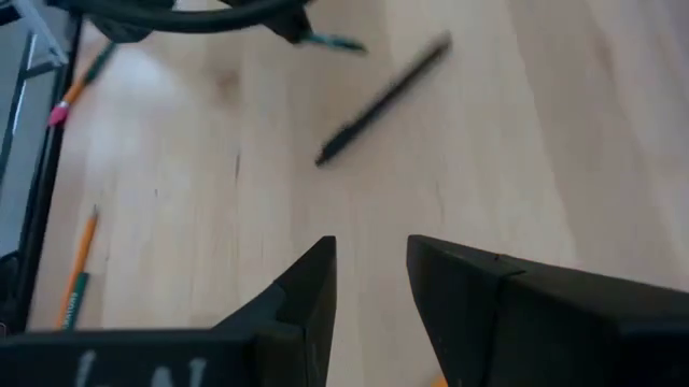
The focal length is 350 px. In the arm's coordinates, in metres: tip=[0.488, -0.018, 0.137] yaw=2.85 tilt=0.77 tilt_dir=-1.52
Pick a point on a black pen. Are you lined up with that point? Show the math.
Black pen: pixel (350, 130)
Going straight down, the gripper lands at: (423, 286)
Gap right in the image ≈ -0.046 m
Gap up in the image ≈ 0.119 m
Image right, in the arm's axes = (cos(yaw), sin(yaw)) = (cos(2.85), sin(2.85)) = (-0.958, 0.287)
Image up, in the arm's axes = (-sin(yaw), cos(yaw)) = (-0.287, -0.958)
Move = gap right × image right + gap up × image up = -0.046 × (-0.958, 0.287) + 0.119 × (-0.287, -0.958) = (0.010, -0.127) m
New position = tip + move = (0.488, -0.018) + (0.010, -0.127) = (0.498, -0.145) m
Distance to move = √(0.010² + (-0.127)²) = 0.127 m
Lined up (within 0.02 m)? 0.127 ≥ 0.02, so no
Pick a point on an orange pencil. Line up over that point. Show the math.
Orange pencil: pixel (87, 237)
Going straight down, the gripper lands at: (423, 286)
Gap right in the image ≈ -0.318 m
Gap up in the image ≈ 0.054 m
Image right, in the arm's axes = (cos(yaw), sin(yaw)) = (cos(2.85), sin(2.85)) = (-0.958, 0.287)
Image up, in the arm's axes = (-sin(yaw), cos(yaw)) = (-0.287, -0.958)
Move = gap right × image right + gap up × image up = -0.318 × (-0.958, 0.287) + 0.054 × (-0.287, -0.958) = (0.289, -0.143) m
New position = tip + move = (0.488, -0.018) + (0.289, -0.143) = (0.777, -0.161) m
Distance to move = √(0.289² + (-0.143)²) = 0.322 m
Lined up already (within 0.02 m)? 0.322 ≥ 0.02, so no
